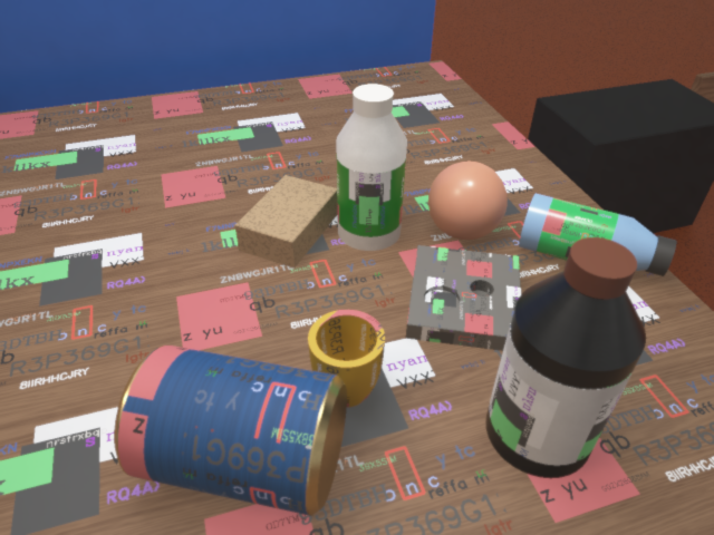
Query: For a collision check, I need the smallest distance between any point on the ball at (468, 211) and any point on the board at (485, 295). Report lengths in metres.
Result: 0.015m
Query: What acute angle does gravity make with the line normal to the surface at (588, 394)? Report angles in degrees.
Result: 90 degrees
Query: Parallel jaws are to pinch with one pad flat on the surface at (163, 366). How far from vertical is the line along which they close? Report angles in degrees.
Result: 7 degrees
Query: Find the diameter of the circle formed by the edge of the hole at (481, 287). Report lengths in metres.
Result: 0.018m
